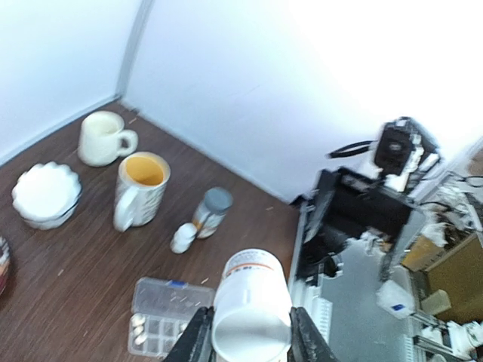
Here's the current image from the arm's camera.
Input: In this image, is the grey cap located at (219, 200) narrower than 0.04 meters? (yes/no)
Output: no
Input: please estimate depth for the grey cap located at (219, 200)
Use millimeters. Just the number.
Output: 483
